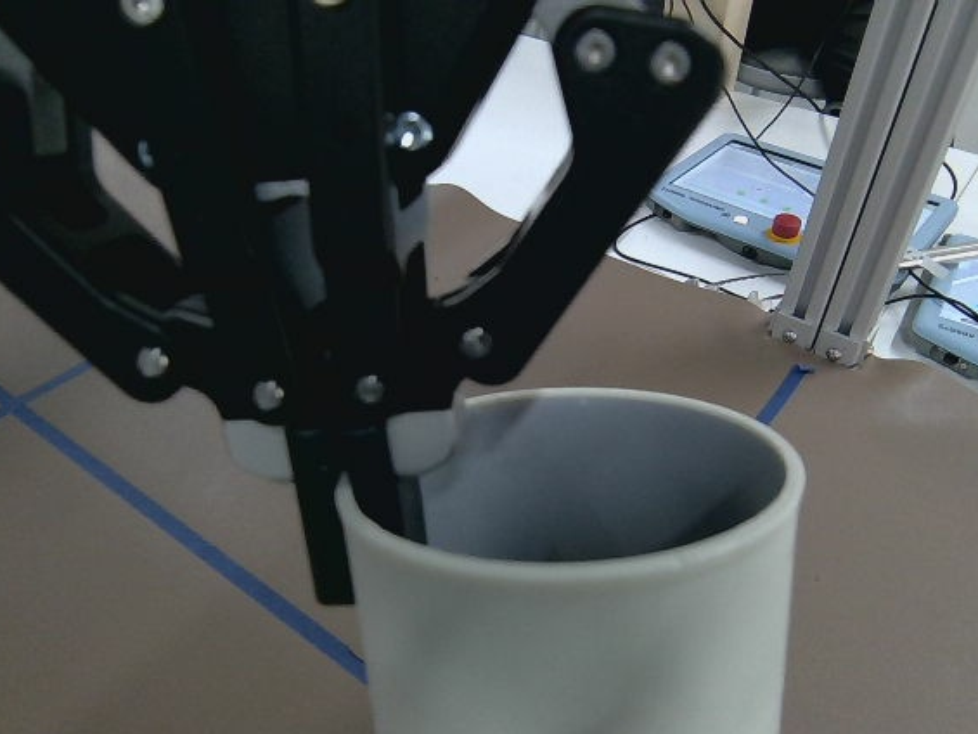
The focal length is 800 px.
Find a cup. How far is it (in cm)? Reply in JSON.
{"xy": [573, 650], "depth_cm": 13.0}
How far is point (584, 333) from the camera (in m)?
0.594
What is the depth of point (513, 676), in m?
0.141
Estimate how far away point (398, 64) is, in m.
0.121
